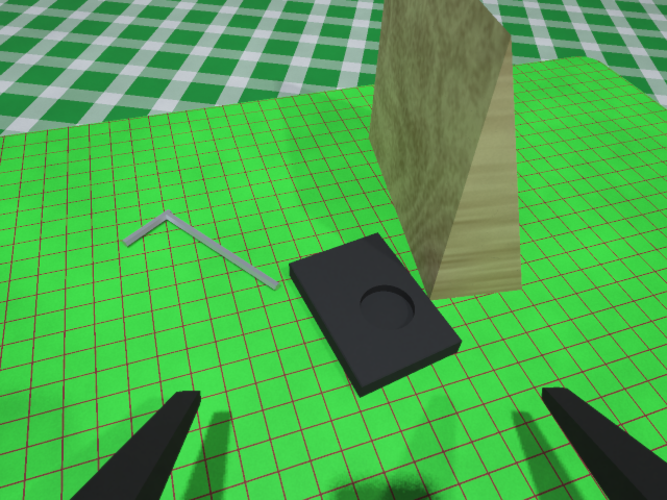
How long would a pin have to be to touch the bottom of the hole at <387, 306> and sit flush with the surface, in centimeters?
0.4 centimeters.

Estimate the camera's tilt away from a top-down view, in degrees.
42 deg.

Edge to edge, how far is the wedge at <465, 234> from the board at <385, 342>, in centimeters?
0.4 centimeters.

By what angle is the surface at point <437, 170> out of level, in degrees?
90 deg.

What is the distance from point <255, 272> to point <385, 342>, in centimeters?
6.8 centimeters.

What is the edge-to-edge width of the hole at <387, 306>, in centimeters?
2.3 centimeters.

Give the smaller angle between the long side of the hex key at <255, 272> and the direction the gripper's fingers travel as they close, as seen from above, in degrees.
37 deg.

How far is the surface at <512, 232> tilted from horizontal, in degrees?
90 deg.

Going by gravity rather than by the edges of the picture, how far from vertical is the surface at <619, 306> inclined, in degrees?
90 deg.

